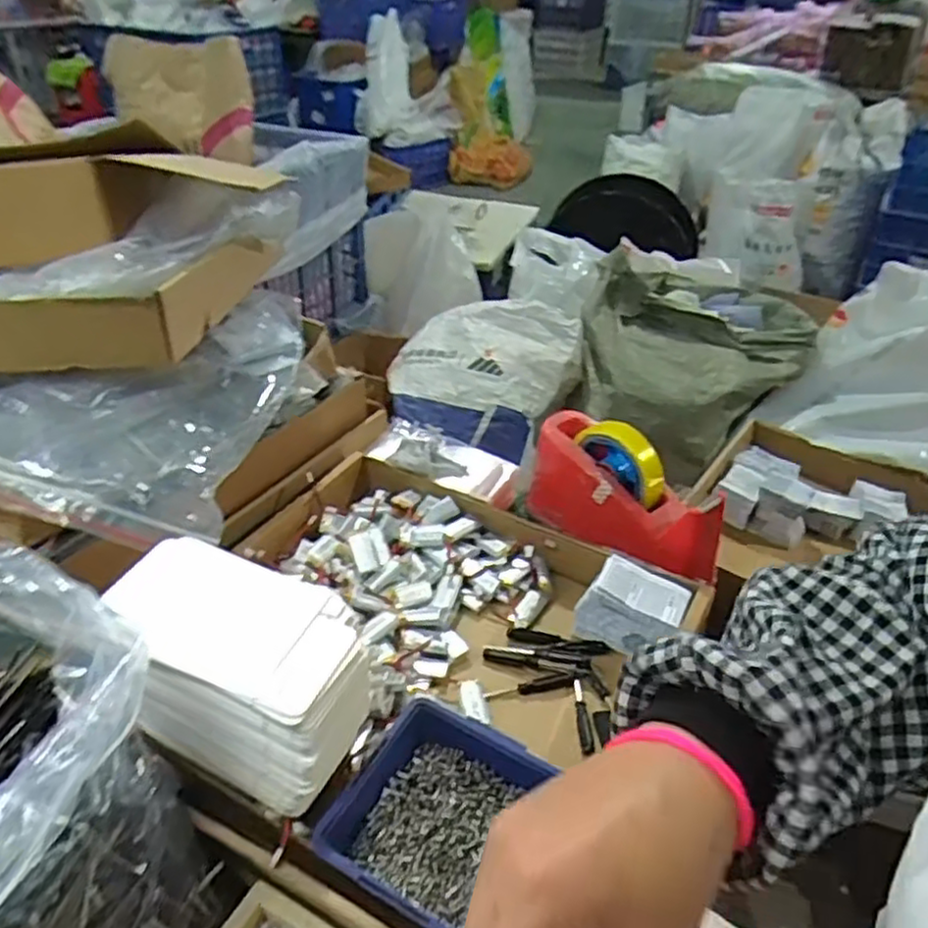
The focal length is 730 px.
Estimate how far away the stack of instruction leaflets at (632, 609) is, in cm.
62.1
